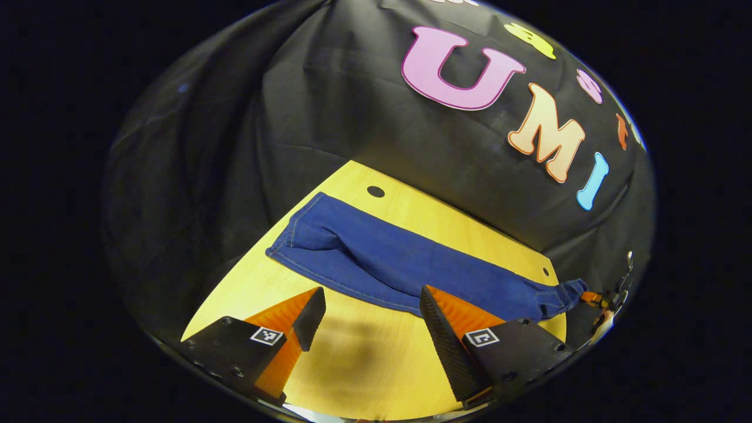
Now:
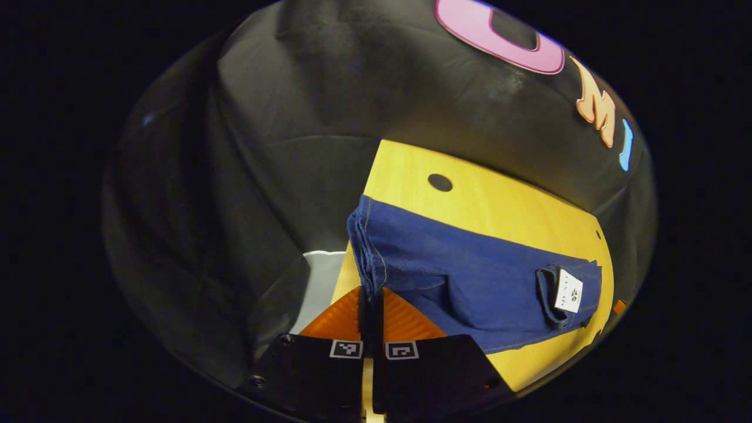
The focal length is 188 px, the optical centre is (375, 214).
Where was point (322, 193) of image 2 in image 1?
[300, 190]
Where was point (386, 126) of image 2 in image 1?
[355, 151]
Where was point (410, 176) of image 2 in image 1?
[355, 184]
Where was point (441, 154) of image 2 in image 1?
[390, 177]
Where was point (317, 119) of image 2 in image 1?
[311, 136]
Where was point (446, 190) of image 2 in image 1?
[378, 196]
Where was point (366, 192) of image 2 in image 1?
[318, 188]
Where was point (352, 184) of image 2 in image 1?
hidden
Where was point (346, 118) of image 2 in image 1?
[329, 140]
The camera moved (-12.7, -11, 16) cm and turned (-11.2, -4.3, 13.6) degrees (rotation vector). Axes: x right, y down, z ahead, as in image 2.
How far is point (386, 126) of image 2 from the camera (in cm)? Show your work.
In image 1: (355, 151)
Lens distortion: too large to triangulate
Depth by eye ≈ 39.8 cm
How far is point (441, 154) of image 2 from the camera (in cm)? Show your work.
In image 1: (390, 177)
Lens distortion: too large to triangulate
Depth by eye ≈ 45.7 cm
